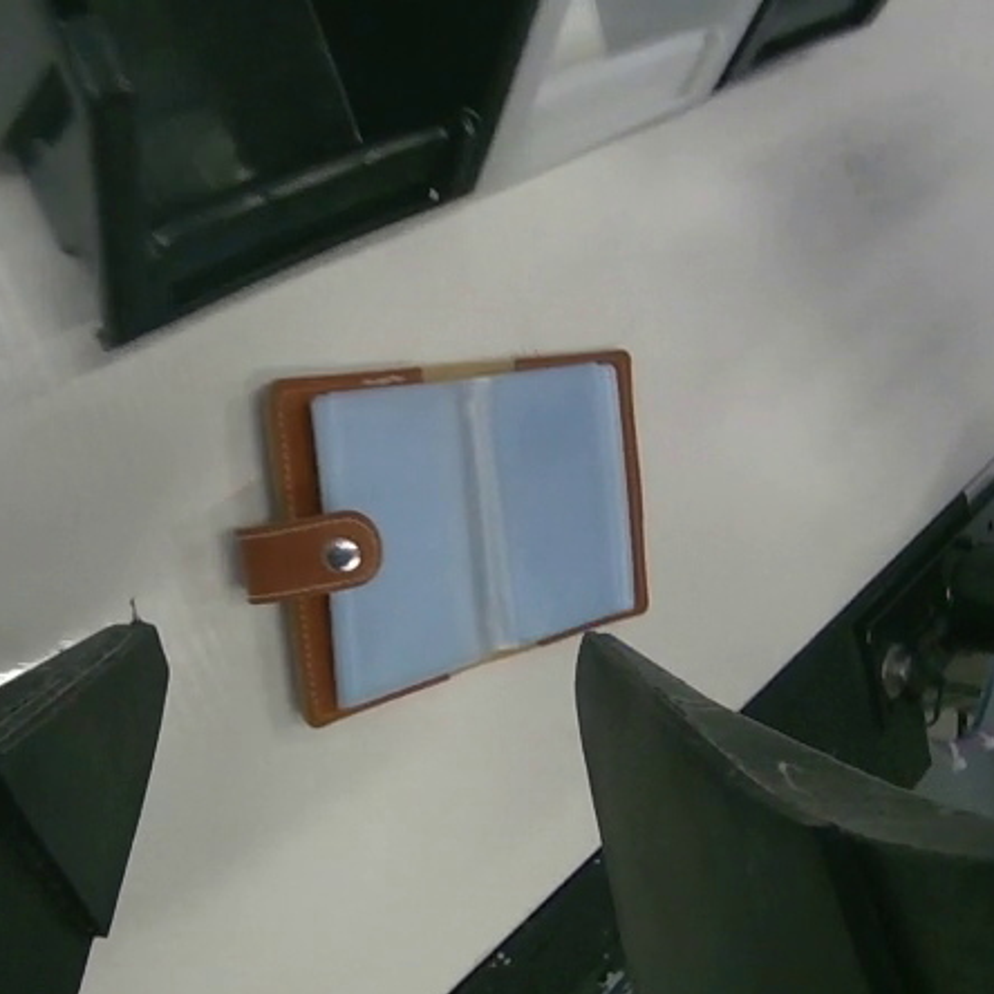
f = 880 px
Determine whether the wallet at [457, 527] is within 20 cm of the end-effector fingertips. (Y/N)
Y
